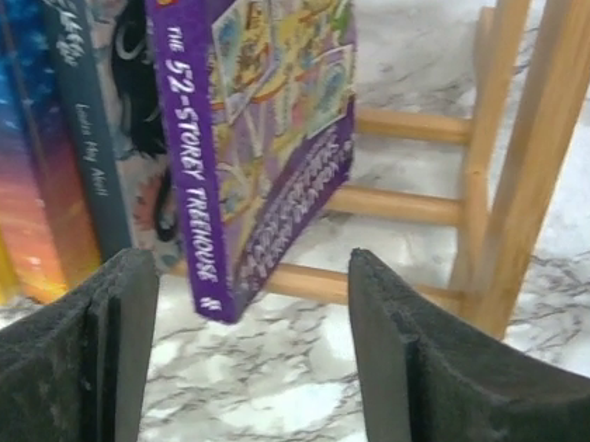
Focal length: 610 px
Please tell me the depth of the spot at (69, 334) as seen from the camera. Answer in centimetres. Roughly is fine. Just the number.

9

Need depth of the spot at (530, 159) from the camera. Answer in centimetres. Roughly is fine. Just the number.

18

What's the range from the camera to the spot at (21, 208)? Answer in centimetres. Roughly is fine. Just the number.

23

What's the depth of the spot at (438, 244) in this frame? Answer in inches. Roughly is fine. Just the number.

15

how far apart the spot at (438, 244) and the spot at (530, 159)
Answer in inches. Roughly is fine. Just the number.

7

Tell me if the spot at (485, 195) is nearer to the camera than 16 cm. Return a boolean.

False

